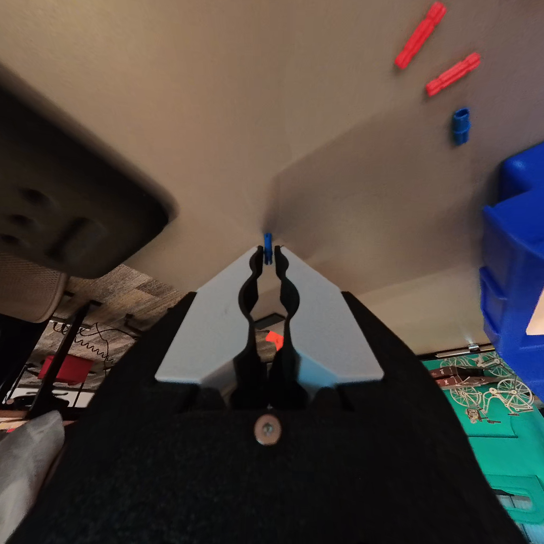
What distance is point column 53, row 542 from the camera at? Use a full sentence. Along the camera's viewing axis, point column 53, row 542 is 36 millimetres out.
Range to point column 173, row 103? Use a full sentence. The depth of point column 173, row 103 is 92 millimetres.
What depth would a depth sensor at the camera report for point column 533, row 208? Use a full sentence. The distance from the camera to point column 533, row 208 comes out to 92 millimetres.
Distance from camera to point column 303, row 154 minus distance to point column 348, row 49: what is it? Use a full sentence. Taking point column 348, row 49 as the reference, point column 303, row 154 is farther away by 30 millimetres.
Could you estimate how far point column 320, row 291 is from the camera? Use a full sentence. The distance between the lens and point column 320, row 291 is 96 millimetres.
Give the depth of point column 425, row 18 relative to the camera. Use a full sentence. Looking through the camera, point column 425, row 18 is about 72 millimetres away.
